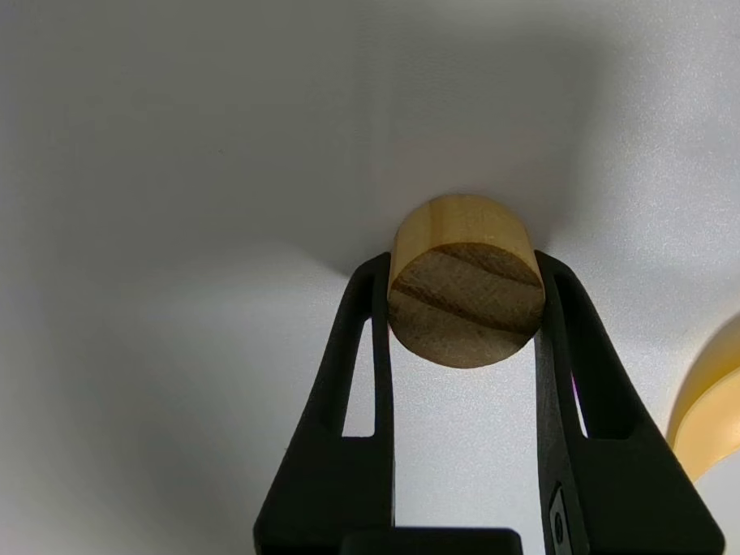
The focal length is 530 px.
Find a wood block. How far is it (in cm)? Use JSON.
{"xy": [466, 285], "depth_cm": 9.4}
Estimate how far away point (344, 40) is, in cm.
9.1
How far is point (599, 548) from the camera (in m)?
0.062
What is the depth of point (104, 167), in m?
0.102
